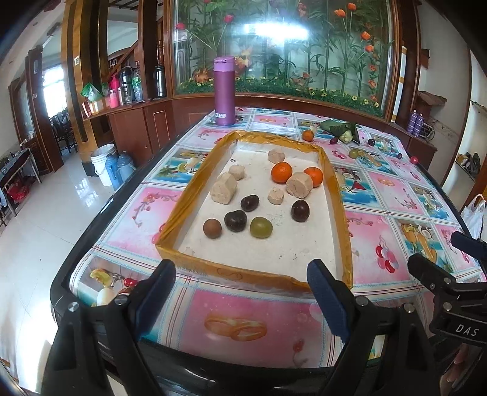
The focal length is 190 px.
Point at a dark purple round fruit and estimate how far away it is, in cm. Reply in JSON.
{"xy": [300, 209], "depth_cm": 22.5}
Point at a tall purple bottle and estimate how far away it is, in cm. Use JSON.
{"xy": [224, 65], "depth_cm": 40.0}
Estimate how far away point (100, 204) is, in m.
1.41
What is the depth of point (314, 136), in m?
0.48
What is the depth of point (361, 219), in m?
0.24
